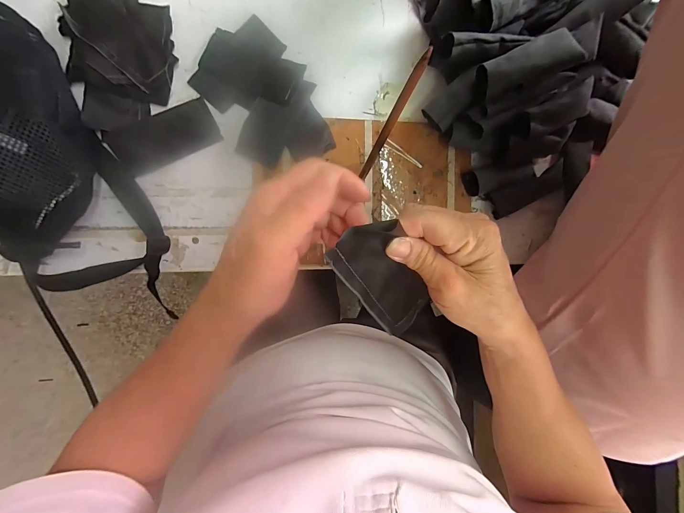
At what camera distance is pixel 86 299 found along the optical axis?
1.040 meters

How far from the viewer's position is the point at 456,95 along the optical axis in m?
0.343

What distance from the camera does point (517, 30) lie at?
1.165ft

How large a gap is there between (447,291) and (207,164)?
1.014 feet

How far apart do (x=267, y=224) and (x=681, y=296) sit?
28.3 centimetres

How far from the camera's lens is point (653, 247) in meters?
0.214

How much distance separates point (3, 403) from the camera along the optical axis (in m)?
1.056

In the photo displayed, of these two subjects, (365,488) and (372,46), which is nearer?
(365,488)

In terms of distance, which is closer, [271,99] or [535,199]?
[271,99]

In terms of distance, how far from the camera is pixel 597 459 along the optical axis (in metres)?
0.239

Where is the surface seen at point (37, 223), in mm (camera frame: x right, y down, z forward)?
(-292, -31, 282)

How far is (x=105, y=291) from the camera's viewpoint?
1080 millimetres

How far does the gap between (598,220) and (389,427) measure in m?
0.259

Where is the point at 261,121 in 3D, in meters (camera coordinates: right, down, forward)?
(-0.096, -0.161, 0.349)

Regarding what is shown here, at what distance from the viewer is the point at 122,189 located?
335mm

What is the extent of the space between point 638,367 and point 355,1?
0.485 meters

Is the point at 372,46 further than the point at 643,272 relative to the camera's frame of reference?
Yes

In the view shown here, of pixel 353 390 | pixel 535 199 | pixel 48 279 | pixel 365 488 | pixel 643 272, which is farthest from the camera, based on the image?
pixel 535 199

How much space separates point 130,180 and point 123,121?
67 mm

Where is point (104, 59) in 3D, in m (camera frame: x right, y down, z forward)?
(-0.258, -0.215, 0.319)

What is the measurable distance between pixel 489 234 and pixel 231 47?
0.369 metres

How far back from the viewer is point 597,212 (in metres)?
0.266

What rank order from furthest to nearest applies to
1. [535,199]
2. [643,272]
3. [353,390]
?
[535,199] → [353,390] → [643,272]
